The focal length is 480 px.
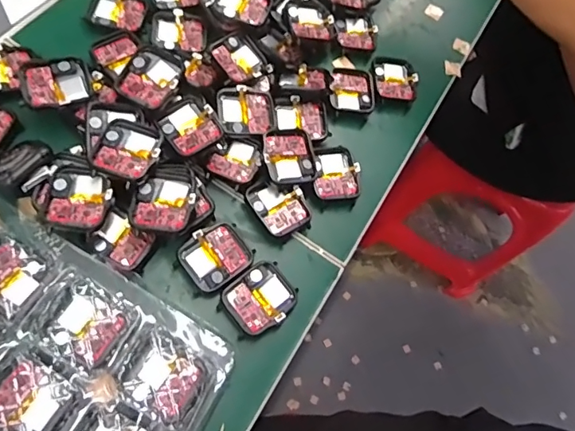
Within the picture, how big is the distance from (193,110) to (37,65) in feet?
0.347

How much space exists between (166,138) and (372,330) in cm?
84.9

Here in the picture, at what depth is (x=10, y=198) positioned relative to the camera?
299 millimetres

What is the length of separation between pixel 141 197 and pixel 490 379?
102.1cm

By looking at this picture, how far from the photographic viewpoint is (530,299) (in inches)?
46.74

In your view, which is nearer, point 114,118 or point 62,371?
point 62,371

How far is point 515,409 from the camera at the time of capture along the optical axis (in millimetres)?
1056

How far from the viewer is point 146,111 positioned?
1.049ft

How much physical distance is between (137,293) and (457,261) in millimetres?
905

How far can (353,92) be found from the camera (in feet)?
1.272

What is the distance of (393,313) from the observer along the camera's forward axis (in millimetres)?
1087

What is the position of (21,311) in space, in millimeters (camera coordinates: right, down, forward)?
(-152, 55, 272)

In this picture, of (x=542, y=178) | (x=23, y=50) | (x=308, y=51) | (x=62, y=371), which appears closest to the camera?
(x=62, y=371)

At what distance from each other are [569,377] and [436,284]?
36.5 cm

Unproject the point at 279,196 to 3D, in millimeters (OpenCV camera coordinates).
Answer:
(-5, -14, 342)

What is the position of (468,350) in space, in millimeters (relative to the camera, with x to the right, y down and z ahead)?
(410, 306, 1094)

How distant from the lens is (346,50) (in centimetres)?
40.5

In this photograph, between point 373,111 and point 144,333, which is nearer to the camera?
point 144,333

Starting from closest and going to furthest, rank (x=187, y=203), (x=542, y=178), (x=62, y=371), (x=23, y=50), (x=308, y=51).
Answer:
(x=62, y=371)
(x=187, y=203)
(x=23, y=50)
(x=308, y=51)
(x=542, y=178)

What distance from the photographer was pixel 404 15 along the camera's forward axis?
1.463ft

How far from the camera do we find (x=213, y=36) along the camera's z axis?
372mm

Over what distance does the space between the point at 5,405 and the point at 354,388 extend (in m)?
0.847
